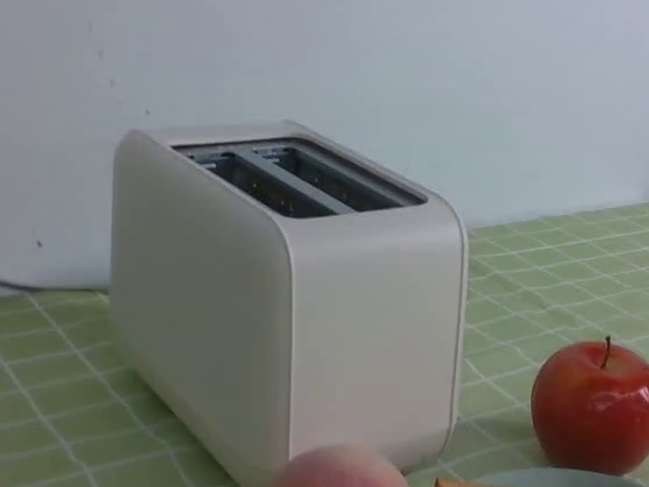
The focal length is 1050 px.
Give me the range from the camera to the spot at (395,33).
About 0.951 metres.

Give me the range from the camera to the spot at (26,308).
About 0.822 metres.

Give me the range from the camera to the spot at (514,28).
About 1.027 metres.

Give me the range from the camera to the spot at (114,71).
About 0.821 metres.

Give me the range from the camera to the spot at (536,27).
About 1.042 metres.

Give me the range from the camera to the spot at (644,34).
About 1.130 metres.

